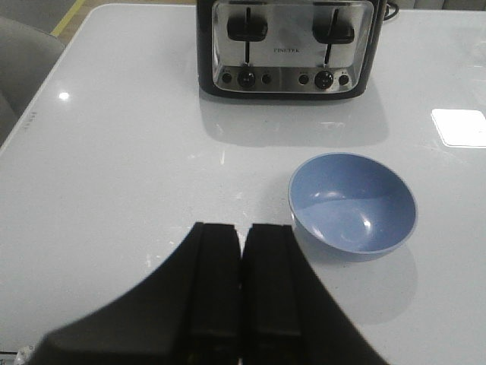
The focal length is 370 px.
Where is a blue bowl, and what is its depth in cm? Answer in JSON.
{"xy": [353, 208], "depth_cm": 45.0}
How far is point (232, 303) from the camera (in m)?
0.079
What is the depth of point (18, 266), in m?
0.400
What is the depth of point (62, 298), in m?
0.378
